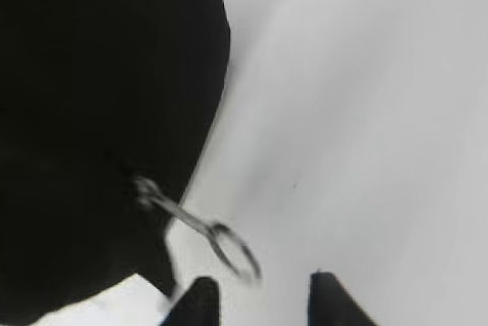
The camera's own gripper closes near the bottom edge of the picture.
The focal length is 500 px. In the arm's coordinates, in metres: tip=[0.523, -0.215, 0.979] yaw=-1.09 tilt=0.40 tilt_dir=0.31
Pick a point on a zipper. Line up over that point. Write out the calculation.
Zipper: pixel (197, 228)
Where the gripper would land: (239, 240)
Gap right in the image ~ -0.026 m
Gap up in the image ~ 0.009 m
Image right, in the arm's axes = (cos(yaw), sin(yaw)) = (cos(-1.09), sin(-1.09)) = (0.462, -0.887)
Image up, in the arm's axes = (-sin(yaw), cos(yaw)) = (0.887, 0.462)
Move = gap right * image right + gap up * image up = -0.026 * (0.462, -0.887) + 0.009 * (0.887, 0.462) = (-0.004, 0.027) m
New position = tip + move = (0.523, -0.215) + (-0.004, 0.027) = (0.519, -0.188) m
Length of the move = sqrt((-0.004)**2 + 0.027**2) = 0.027 m
Lined up before moving (within 0.02 m)? 0.027 >= 0.02, so no
